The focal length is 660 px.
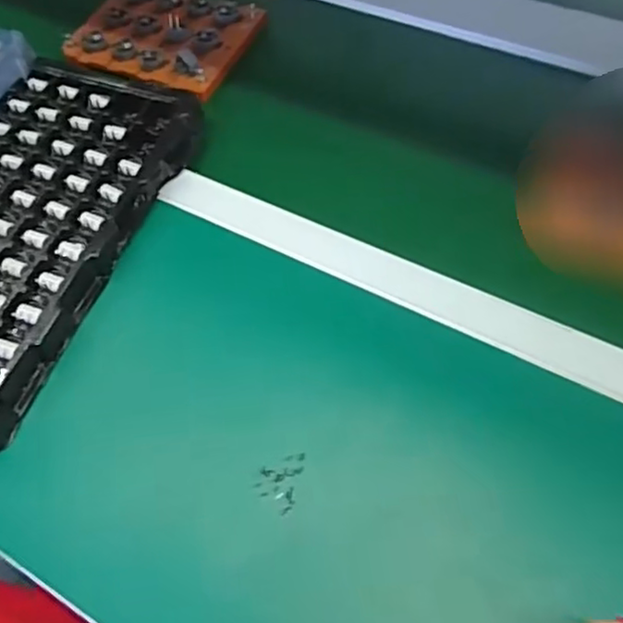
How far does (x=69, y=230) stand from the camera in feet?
1.802

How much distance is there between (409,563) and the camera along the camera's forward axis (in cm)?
49.0

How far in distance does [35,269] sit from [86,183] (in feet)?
0.308

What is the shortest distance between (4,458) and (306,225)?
300mm

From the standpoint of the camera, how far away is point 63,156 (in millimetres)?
588

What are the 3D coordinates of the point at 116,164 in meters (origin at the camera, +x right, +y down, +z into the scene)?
(-0.178, -0.136, 0.583)

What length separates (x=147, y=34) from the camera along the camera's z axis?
2.273 ft

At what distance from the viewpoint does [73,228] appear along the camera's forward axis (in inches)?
21.66

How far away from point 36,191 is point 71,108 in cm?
10.3

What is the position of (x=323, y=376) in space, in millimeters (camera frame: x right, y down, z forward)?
(7, 48, 535)

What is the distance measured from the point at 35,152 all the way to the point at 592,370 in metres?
0.503

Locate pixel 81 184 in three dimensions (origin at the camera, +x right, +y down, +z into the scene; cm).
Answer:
(-20.7, -11.6, 57.4)

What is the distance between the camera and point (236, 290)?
0.552 m

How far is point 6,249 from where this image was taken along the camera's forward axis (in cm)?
54.2

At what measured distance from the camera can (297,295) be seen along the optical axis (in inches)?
21.57

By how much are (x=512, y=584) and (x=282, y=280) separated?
0.269m

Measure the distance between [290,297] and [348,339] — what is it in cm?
5.9

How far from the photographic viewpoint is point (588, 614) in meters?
0.450
